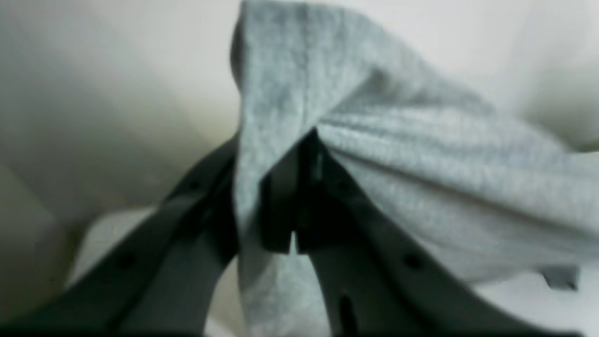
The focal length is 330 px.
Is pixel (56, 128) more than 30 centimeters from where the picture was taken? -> Yes.
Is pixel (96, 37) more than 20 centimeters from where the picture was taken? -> Yes.
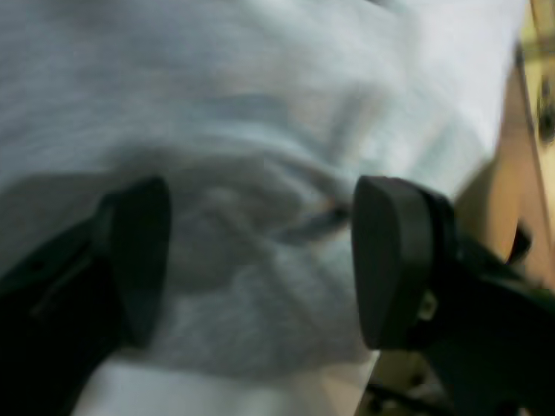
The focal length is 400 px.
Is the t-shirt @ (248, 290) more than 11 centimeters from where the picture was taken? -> Yes.
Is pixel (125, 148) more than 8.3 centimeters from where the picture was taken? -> Yes.
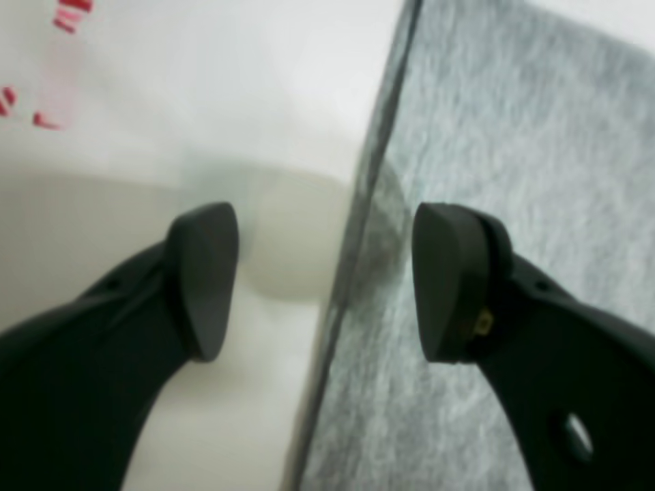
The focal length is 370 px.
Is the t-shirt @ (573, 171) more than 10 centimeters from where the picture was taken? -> Yes.
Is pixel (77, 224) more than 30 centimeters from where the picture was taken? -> No.
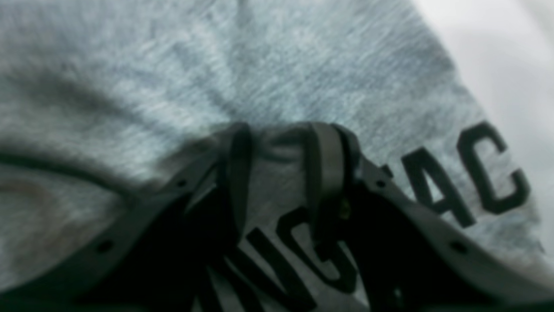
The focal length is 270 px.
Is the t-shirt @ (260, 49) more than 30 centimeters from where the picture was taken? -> No.
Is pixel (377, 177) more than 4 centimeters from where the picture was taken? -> Yes.
